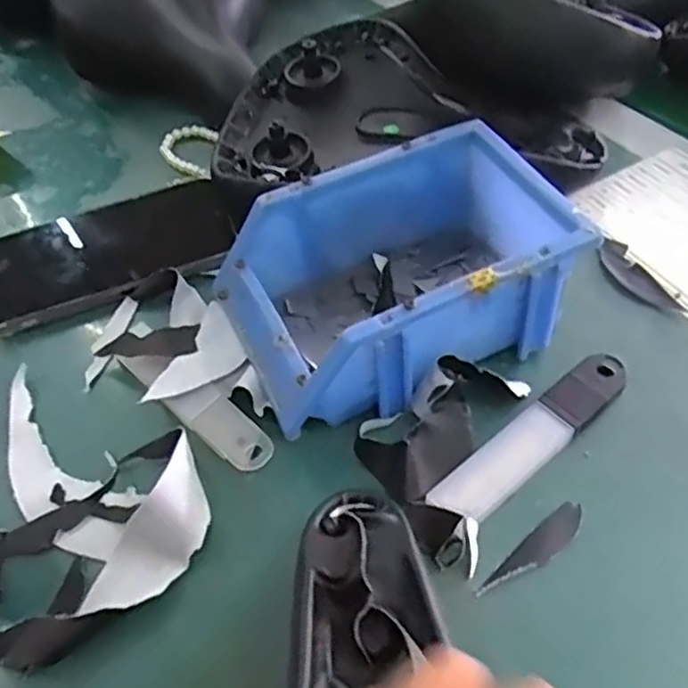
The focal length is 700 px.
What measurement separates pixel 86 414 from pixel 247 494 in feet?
0.36

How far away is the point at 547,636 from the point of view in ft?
0.97

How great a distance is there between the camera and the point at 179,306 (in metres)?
0.43

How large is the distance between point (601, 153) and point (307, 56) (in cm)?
21.8

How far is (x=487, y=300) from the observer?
35.0 cm

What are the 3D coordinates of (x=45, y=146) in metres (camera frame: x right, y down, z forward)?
(-0.245, -0.162, 0.575)

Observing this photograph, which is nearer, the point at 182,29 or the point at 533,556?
the point at 533,556

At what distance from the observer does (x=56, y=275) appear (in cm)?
46.3

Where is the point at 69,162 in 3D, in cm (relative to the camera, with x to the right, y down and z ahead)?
(-21.9, -14.4, 55.7)

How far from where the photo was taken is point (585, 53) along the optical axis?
1.403ft

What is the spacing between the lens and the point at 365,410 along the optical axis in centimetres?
37.6

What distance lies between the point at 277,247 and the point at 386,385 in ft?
0.37

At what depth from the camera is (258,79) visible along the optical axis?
530 mm

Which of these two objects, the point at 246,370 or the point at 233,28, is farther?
the point at 233,28

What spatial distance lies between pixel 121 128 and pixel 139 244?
206 millimetres

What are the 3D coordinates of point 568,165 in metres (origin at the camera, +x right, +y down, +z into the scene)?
(0.142, -0.113, 0.444)

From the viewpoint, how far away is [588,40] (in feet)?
1.38

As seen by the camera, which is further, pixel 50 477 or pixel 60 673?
pixel 50 477

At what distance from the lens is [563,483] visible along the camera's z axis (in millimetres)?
340

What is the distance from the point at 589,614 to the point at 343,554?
11.3 cm

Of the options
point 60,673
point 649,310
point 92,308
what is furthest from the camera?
point 92,308

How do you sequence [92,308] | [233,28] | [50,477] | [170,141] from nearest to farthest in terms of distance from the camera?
[50,477] < [92,308] < [170,141] < [233,28]

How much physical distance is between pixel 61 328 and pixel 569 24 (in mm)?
360
